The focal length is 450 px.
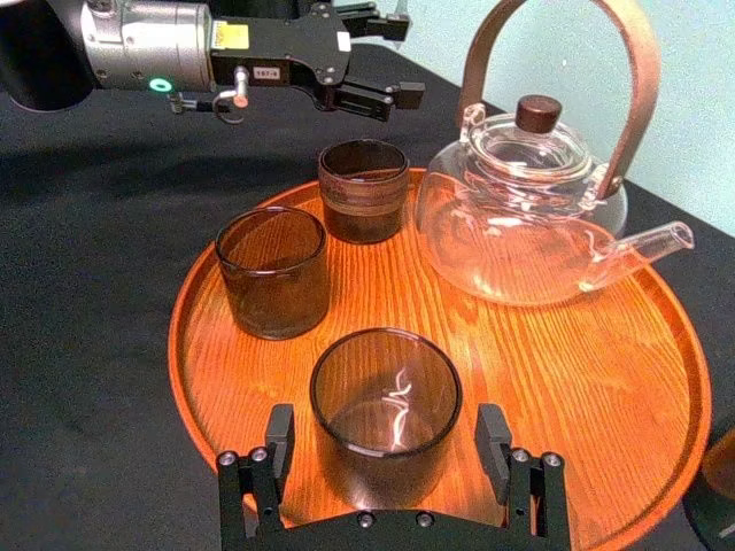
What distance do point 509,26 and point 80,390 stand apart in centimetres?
58.4

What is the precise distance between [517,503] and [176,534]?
157 mm

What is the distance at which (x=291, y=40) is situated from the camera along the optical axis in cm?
32.5

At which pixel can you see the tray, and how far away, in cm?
(551, 343), 29.1 cm

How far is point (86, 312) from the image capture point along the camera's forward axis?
0.312 meters

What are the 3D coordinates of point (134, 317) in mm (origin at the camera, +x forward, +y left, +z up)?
(309, 162, -24)

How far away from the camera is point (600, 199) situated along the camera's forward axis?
263 mm

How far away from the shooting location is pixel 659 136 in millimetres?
425

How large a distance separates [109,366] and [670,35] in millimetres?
514

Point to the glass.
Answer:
(386,390)

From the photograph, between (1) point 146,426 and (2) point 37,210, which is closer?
(1) point 146,426

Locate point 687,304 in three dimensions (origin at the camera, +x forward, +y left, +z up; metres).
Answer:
(0.322, -0.228, -0.016)

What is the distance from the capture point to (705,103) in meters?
0.382

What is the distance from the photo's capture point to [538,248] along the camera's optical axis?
0.917 ft

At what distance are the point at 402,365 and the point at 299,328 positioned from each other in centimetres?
8.6

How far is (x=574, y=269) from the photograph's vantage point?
0.283 metres

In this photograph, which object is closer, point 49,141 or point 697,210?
point 697,210

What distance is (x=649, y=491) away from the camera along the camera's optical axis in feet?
0.716

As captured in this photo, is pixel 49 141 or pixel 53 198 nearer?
pixel 53 198
